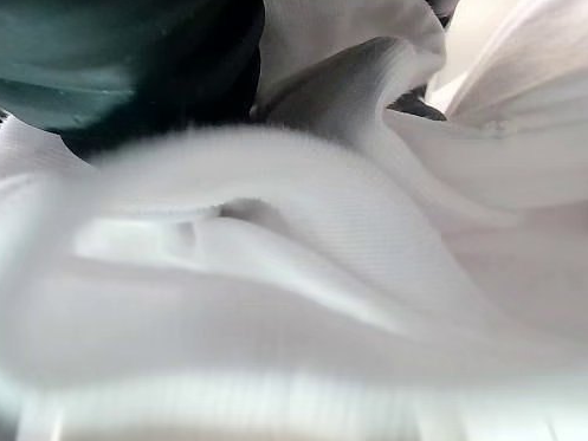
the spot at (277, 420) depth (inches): 3.8
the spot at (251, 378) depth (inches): 3.2
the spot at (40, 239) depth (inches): 2.5
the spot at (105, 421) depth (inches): 3.8
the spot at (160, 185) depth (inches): 2.4
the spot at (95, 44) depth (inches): 1.6
